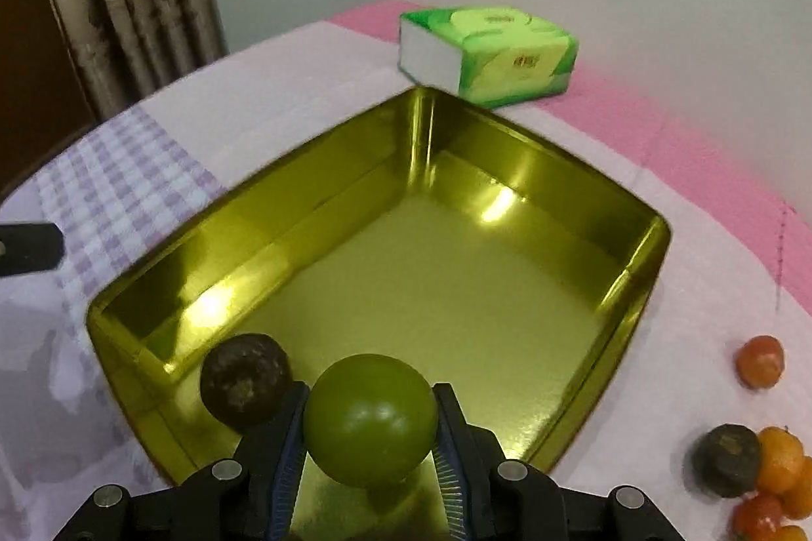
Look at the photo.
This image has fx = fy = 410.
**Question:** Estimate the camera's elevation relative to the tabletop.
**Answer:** 0.173 m.

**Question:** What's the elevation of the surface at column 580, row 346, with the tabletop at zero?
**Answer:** 0.000 m.

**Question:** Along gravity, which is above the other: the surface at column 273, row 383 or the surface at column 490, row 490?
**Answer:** The surface at column 490, row 490.

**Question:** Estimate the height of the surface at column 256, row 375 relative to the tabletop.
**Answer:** 0.028 m.

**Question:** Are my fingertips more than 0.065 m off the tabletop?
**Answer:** No.

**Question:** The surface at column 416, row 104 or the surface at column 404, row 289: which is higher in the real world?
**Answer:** The surface at column 416, row 104.

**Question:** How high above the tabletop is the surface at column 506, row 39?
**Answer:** 0.060 m.

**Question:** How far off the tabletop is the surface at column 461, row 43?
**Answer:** 0.059 m.

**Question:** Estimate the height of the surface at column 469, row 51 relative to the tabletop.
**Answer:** 0.056 m.

